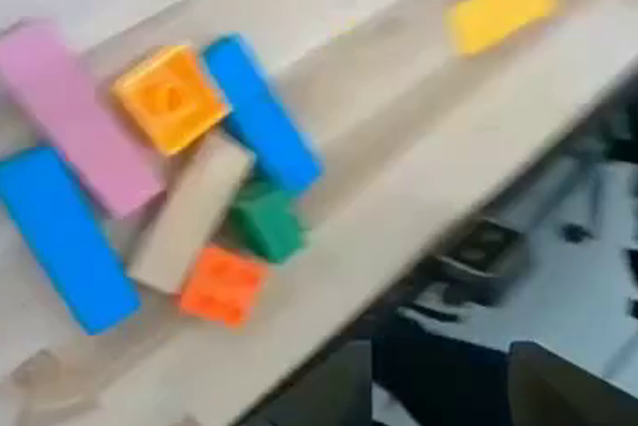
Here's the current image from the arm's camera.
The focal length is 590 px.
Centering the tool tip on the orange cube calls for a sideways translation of 9.6 centimeters left.
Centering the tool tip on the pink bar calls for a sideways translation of 12.6 centimeters left.
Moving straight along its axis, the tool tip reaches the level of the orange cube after 14.3 centimeters.
